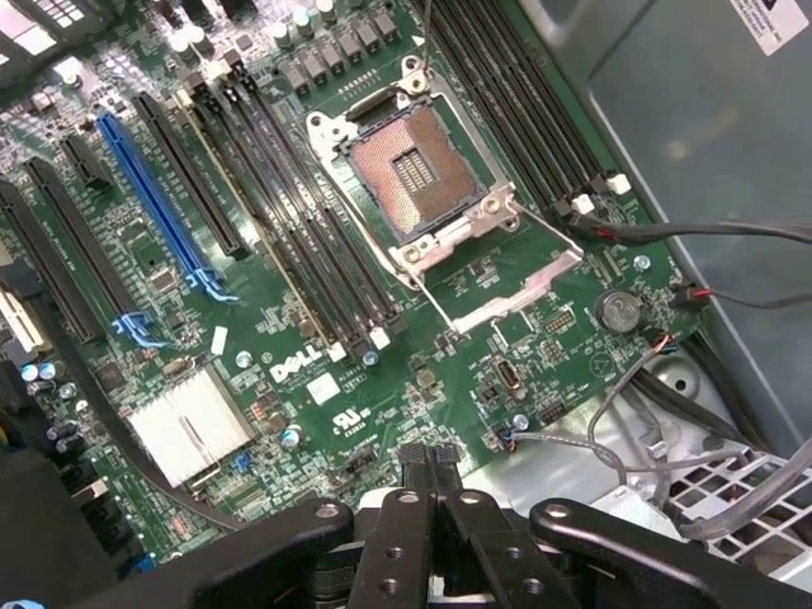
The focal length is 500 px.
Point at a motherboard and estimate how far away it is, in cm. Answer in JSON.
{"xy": [283, 215], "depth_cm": 24.7}
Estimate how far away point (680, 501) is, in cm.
24.2
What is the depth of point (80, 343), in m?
0.246
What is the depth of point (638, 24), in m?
0.193
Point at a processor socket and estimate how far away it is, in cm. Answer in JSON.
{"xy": [421, 183], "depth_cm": 24.9}
